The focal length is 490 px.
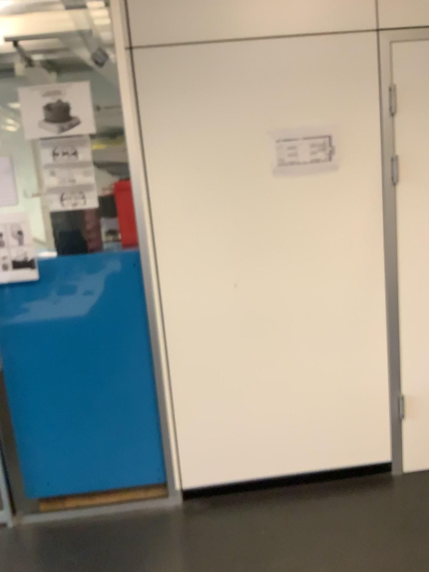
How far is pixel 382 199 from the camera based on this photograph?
2213mm

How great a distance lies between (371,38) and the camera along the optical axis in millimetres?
2094

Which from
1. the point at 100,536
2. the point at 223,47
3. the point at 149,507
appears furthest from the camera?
the point at 149,507

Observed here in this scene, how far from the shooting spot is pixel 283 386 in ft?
7.66

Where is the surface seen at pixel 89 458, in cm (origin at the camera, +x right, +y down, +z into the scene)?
(-61, 84, 235)

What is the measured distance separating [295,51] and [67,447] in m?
2.08

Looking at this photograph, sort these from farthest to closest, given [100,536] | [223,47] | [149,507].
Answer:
[149,507]
[100,536]
[223,47]

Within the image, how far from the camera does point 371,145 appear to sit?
7.12 feet

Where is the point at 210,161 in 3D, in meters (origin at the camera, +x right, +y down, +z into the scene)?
(-0.02, -0.54, 2.13)

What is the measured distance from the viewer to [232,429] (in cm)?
235

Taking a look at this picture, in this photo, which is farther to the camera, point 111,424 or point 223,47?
point 111,424

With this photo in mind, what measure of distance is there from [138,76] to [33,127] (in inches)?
19.4

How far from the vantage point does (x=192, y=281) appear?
87.0 inches

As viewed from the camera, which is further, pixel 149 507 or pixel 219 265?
pixel 149 507

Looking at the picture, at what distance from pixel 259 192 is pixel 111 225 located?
1085mm

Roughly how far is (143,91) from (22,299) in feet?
3.49

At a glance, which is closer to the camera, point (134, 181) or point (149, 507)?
point (134, 181)

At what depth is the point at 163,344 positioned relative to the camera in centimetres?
224

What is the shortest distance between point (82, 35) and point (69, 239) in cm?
262

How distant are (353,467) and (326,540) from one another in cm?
50

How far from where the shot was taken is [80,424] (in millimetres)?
2318

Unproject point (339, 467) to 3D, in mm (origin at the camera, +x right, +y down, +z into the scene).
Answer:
(624, 917, 2438)

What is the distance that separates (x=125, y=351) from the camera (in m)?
2.28
